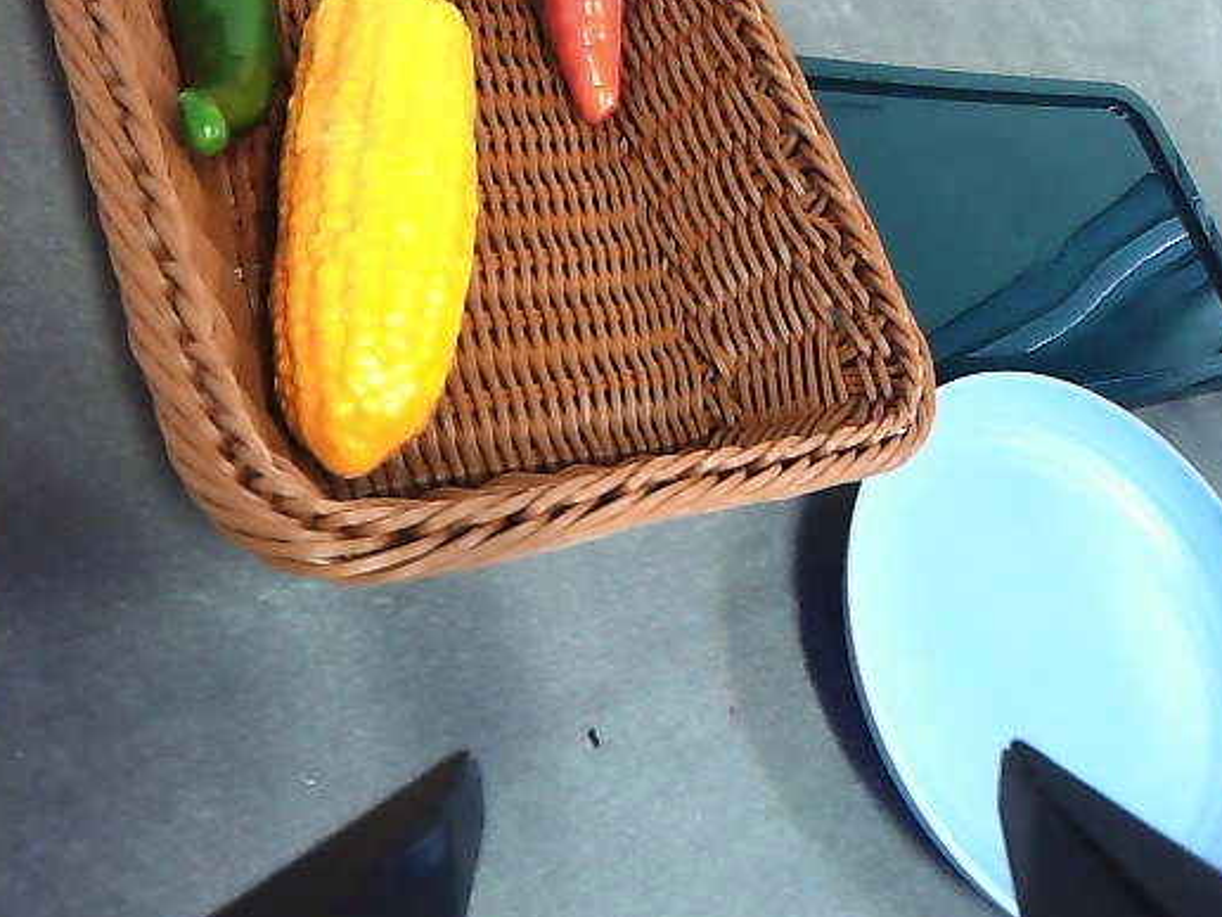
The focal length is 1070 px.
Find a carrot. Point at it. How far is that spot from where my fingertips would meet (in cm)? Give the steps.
Where the fingertips would meet: pixel (753, 776), depth ~ 12.3 cm
Carrot: pixel (588, 20), depth ~ 35.6 cm
Ahead = object depth - fingertip depth = 35.6 - 12.3 = 23.3 cm
Right of the fingertips ~ -5.3 cm
Down from the fingertips ~ -19.4 cm
Total distance = sqrt(ahead**2 + right**2 + down**2) = sqrt(23.3**2 + (-5.3)**2 + (-19.4)**2) = 30.8 cm
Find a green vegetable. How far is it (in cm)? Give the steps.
Pixel: (219, 29)
Opposite edges: (176, 53), (279, 35)
Span in the image = sqrt((279 - 176)**2 + (53 - 35)**2) = 105 px
True span ~ 2.6 cm
Distance from the camera = focal length * true span / span in the image = 1070 * 2.6 / 105 = 26.5 cm
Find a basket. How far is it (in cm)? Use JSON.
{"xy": [683, 304], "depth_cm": 35.8}
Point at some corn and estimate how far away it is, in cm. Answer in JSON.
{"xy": [377, 214], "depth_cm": 25.8}
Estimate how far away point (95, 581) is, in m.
0.255
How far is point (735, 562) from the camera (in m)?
0.338
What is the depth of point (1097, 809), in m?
0.102
